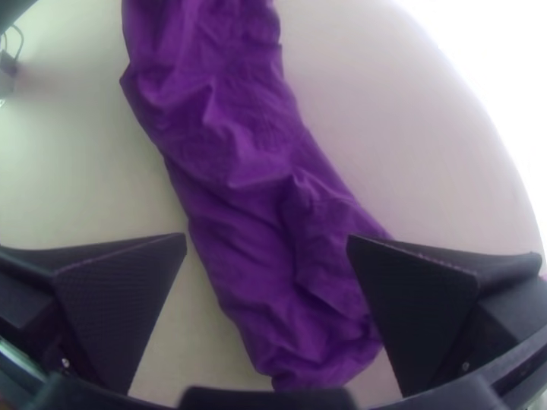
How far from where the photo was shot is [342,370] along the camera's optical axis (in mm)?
170

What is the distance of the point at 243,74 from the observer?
0.19 metres

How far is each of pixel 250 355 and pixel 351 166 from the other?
0.20 meters

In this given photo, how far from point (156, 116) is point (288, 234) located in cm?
13.9

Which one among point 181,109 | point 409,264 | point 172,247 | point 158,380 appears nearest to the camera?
point 409,264

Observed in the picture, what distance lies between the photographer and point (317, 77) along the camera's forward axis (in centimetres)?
26.7

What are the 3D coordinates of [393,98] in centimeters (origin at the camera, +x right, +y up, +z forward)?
(14.5, 12.3, 26.8)

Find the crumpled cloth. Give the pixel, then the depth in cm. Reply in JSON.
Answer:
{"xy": [260, 213], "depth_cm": 20.5}

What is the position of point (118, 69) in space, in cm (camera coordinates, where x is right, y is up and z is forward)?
(-20.2, 16.9, 26.0)

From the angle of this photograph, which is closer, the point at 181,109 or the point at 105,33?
the point at 181,109

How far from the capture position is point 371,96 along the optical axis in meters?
0.27

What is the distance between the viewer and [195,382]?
0.759 feet

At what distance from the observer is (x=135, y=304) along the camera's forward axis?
0.07m

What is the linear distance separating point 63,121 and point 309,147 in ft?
1.04

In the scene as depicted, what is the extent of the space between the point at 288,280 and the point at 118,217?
7.34 inches

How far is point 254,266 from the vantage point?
0.21 meters

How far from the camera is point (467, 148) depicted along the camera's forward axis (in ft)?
0.87

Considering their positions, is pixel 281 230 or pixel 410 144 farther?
pixel 410 144
